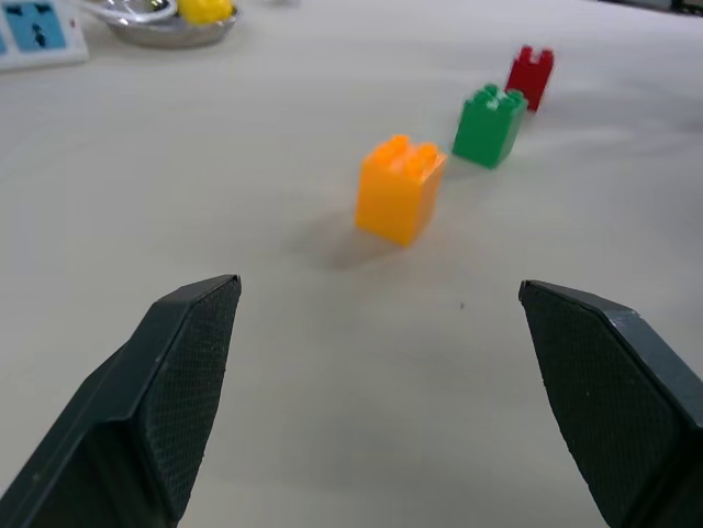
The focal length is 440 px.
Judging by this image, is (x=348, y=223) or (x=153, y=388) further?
(x=348, y=223)

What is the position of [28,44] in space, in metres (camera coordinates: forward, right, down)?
(0.337, -0.255, -0.175)

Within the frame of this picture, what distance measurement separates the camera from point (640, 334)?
0.07m

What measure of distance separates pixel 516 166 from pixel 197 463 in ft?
0.94

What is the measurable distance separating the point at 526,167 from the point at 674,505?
274 millimetres

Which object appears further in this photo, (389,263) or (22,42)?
(22,42)

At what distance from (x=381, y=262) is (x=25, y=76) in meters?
0.36

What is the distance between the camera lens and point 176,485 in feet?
0.21

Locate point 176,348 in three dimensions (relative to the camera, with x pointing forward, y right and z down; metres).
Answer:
(0.066, -0.027, 0.013)

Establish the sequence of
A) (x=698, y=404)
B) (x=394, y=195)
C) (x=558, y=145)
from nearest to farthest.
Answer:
(x=698, y=404) → (x=394, y=195) → (x=558, y=145)

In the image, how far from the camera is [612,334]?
7.0 centimetres

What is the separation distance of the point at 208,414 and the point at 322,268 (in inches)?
5.25

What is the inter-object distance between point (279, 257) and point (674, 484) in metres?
0.18

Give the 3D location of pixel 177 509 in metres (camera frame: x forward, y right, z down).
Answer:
(0.066, -0.027, 0.038)

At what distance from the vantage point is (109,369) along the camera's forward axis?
6.3 cm

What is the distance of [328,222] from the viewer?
237 mm

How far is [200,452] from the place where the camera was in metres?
0.07

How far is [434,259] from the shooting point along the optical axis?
0.22 metres

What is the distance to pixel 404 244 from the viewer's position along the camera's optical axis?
22.5 cm

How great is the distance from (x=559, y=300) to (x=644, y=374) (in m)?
0.03

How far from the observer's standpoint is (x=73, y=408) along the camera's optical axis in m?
0.06

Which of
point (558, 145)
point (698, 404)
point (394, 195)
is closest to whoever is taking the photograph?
point (698, 404)

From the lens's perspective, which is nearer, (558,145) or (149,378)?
(149,378)
